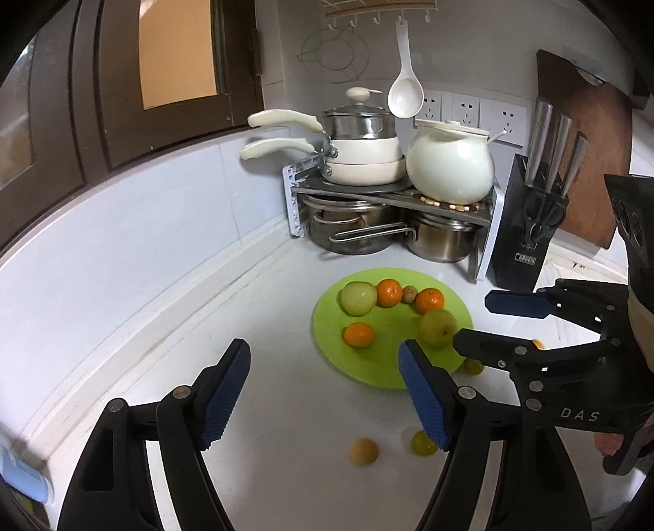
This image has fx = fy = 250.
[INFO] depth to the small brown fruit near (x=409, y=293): 35.5 cm
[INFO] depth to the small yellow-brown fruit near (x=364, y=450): 19.1 cm
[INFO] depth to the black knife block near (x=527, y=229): 30.3 cm
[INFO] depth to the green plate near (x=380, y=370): 27.2 cm
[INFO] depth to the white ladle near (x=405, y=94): 35.5 cm
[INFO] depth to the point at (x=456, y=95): 37.5 cm
